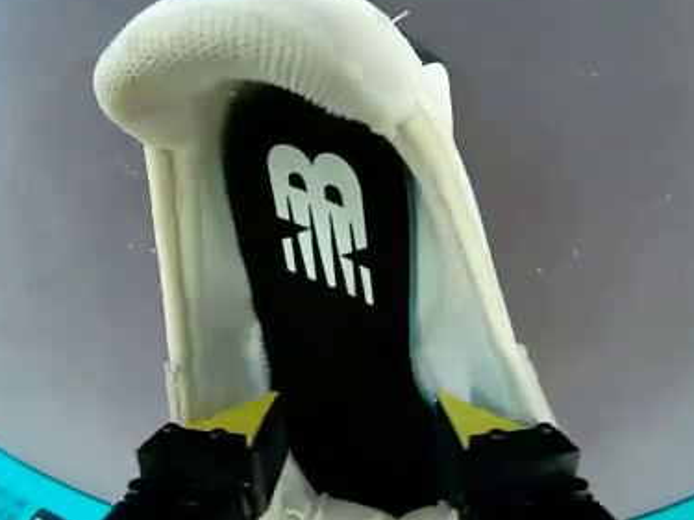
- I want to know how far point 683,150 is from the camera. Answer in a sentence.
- The distance from the camera to point 683,150 is 13.7 centimeters.
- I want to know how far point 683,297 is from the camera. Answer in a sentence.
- The distance from the camera to point 683,297 is 15.9 centimeters.
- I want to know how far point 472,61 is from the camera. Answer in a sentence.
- The distance from the camera to point 472,61 is 14.1 centimeters.
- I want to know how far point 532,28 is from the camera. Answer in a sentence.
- The distance from the camera to point 532,28 is 13.2 centimeters.
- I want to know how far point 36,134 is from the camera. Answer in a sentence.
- The distance from the camera to point 36,134 is 17.2 centimeters.
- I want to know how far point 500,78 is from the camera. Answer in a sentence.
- The distance from the camera to point 500,78 is 14.2 centimeters.
